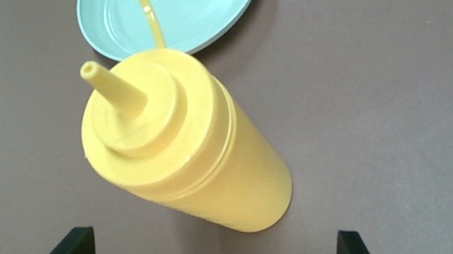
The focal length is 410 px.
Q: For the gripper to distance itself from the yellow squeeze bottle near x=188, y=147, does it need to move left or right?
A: Right
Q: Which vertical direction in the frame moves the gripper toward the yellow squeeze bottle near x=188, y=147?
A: Up
